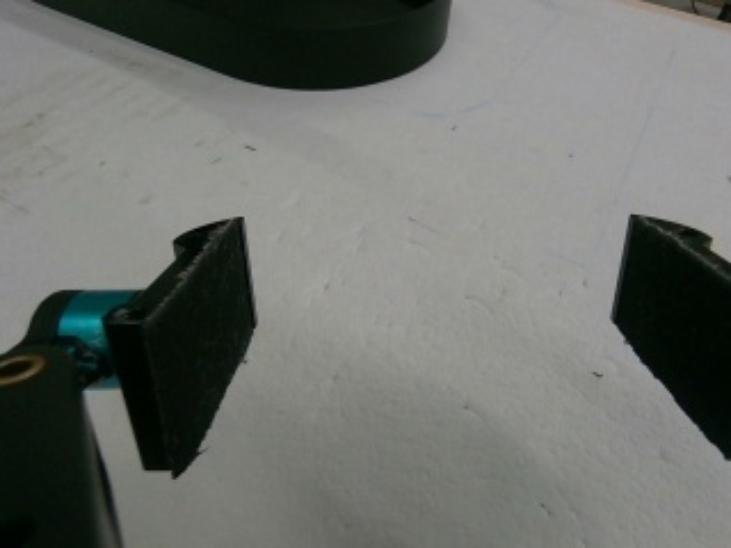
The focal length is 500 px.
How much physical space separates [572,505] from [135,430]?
99mm

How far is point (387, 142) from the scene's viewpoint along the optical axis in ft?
0.699

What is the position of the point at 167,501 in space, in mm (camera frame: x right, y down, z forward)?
(-46, 53, 118)

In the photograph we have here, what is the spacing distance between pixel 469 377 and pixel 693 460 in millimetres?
61

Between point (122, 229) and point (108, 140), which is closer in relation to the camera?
point (122, 229)

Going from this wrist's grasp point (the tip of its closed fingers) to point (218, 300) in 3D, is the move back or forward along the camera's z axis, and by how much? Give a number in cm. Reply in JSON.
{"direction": "back", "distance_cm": 2.0}

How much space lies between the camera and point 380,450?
0.413 ft

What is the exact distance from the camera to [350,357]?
0.144 meters

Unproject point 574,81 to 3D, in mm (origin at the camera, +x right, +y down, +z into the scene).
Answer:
(109, -101, 252)

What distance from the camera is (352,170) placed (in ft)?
0.657

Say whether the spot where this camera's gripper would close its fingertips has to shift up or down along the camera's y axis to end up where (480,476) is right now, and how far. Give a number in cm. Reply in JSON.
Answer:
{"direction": "down", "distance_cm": 4.4}

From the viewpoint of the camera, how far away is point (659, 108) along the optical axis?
23.6 cm

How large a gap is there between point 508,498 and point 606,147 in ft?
0.534

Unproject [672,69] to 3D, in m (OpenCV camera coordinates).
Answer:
(0.170, -0.113, 0.263)

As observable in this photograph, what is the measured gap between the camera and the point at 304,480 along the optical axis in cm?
12.1

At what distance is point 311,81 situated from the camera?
0.776 feet

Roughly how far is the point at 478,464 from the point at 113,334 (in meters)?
0.092

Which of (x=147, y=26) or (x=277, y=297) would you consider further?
(x=147, y=26)

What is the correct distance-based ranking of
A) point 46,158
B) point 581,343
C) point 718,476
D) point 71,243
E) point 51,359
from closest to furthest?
1. point 51,359
2. point 718,476
3. point 581,343
4. point 71,243
5. point 46,158

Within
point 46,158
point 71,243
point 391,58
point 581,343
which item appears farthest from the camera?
point 391,58

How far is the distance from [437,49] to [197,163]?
0.471ft

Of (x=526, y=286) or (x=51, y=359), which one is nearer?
(x=51, y=359)

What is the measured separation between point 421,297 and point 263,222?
64 mm

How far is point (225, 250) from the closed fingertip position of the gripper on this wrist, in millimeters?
46

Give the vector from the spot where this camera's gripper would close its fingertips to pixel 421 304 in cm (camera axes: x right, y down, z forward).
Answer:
(0.2, 0.3, 4.4)

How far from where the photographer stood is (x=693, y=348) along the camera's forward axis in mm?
81

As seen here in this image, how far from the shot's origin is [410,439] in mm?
128
